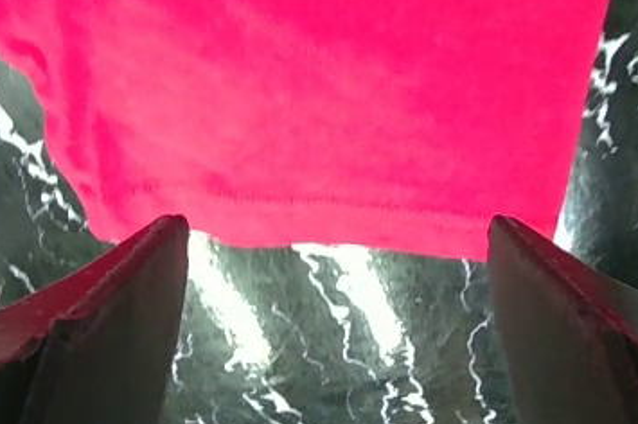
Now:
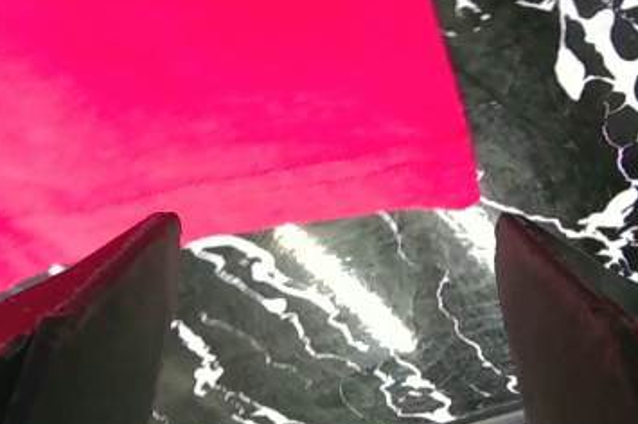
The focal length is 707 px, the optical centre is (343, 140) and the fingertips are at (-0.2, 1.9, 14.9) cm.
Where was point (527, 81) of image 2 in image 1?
[619, 199]
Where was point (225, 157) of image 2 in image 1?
[369, 188]
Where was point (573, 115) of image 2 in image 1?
out of view
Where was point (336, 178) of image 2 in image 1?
[446, 226]
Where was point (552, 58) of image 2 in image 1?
out of view
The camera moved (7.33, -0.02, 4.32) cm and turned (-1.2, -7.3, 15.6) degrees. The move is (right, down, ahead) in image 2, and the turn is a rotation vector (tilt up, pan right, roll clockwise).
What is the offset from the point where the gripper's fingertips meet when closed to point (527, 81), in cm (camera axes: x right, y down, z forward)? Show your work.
Match in image 1: (619, 199)
Lens distortion: small
With the camera's turn undone = (619, 199) rotated by (1.2, 7.3, -15.6) degrees = (732, 94)
Shift in x = 732 - 527 = 205 px
Pixels from centre = 732 - 343 = 389 px
Depth = (focal length × move right - pixels from centre × move ahead) / shift = (707 × 7.33 - 389 × 4.32) / 205 = (5182.31 - 1680.48) / 205 = 3501.83 / 205 = 17.1 cm
Right of the camera = (x - centre x) × depth / focal length = (527 - 343) × 17.1 / 707 = 4.5 cm
Down from the camera = (y - centre y) × depth / focal length = (81 - 140) × 17.1 / 707 = -1.4 cm
From the fingertips = (right, down, depth) - fingertips = (4.5, -1.4, 17.1) - (-0.2, 1.9, 14.9) = (4.7, -3.3, 2.2) cm
Between the fingers? no
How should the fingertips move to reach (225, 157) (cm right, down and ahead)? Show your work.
Match in image 1: (369, 188)
Lens distortion: small
With the camera's turn undone = (369, 188) rotated by (1.2, 7.3, -15.6) degrees = (469, 153)
Shift in x = 469 - 225 = 244 px
Pixels from centre = 469 - 343 = 126 px
Depth = (focal length × move right - pixels from centre × move ahead) / shift = (707 × 7.33 - 126 × 4.32) / 244 = (5182.31 - 544.32) / 244 = 4637.99 / 244 = 19.0 cm
Right of the camera = (x - centre x) × depth / focal length = (225 - 343) × 19.0 / 707 = -3.2 cm
Down from the camera = (y - centre y) × depth / focal length = (157 - 140) × 19.0 / 707 = 0.5 cm
From the fingertips = (right, down, depth) - fingertips = (-3.2, 0.5, 19.0) - (-0.2, 1.9, 14.9) = (-3.0, -1.4, 4.1) cm
Between the fingers? no
